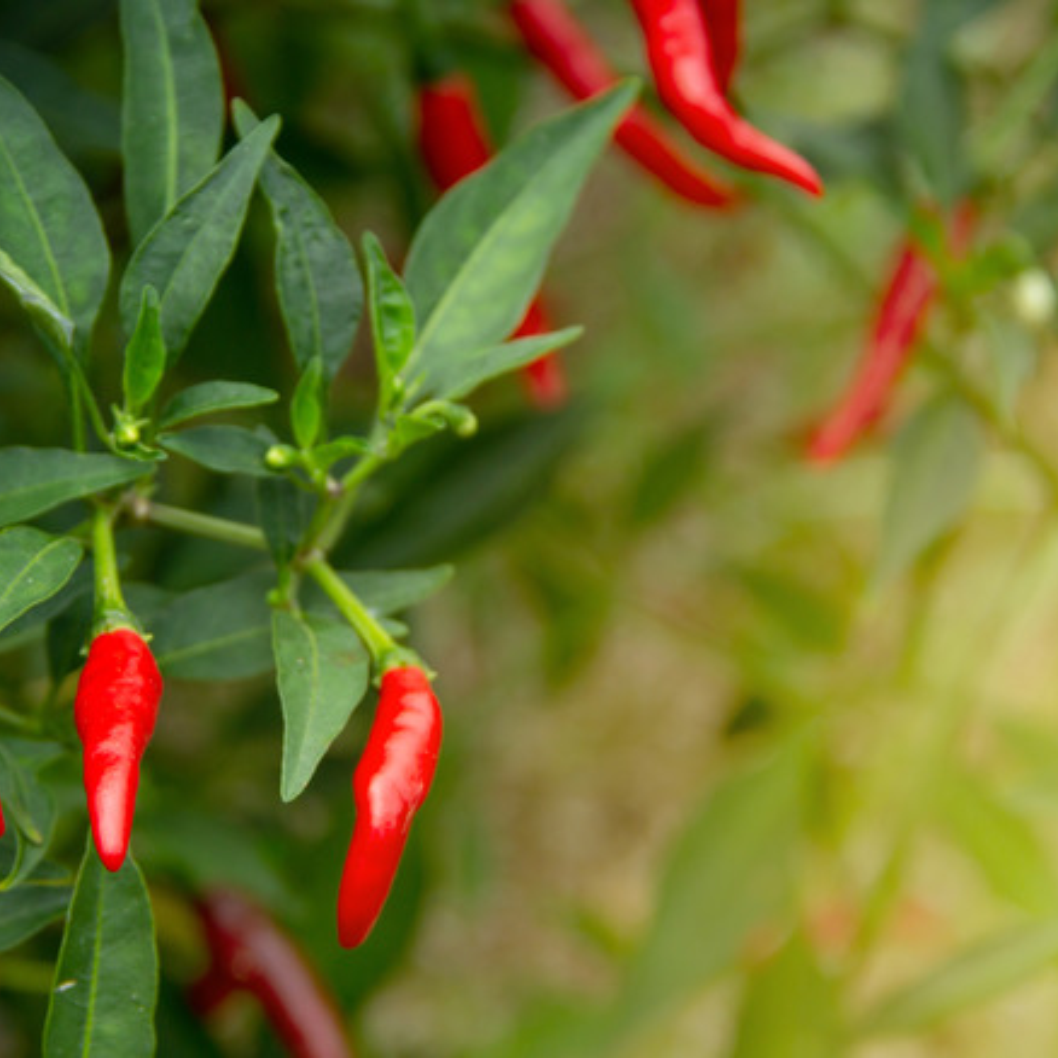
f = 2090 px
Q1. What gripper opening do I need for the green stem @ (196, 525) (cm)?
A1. 0.3 centimeters

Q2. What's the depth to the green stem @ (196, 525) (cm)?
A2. 32.1 centimeters

